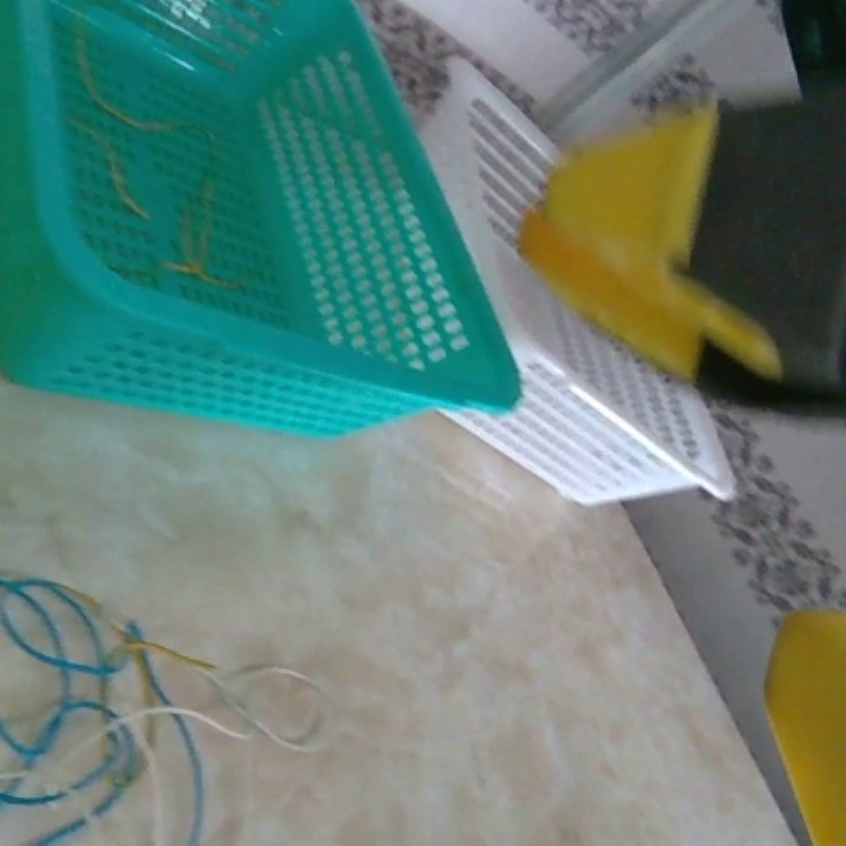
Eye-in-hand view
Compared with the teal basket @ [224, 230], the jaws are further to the right in the image.
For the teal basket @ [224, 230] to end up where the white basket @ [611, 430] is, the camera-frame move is 23.6 cm right, 12.1 cm down and 1.4 cm forward.
